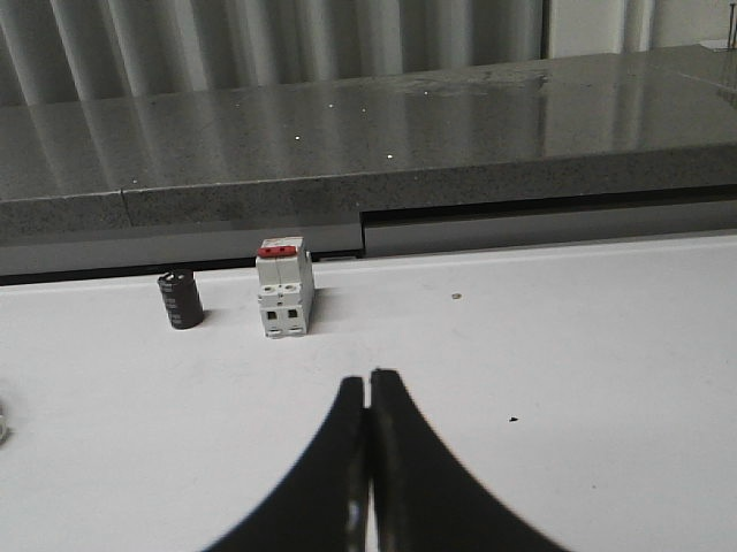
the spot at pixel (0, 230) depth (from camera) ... 0.603 m.
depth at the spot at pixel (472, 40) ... 1.036 m.
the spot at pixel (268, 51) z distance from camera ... 1.022 m.
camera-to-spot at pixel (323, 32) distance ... 1.007 m.
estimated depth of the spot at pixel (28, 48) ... 1.055 m.
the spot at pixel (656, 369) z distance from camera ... 0.419 m.
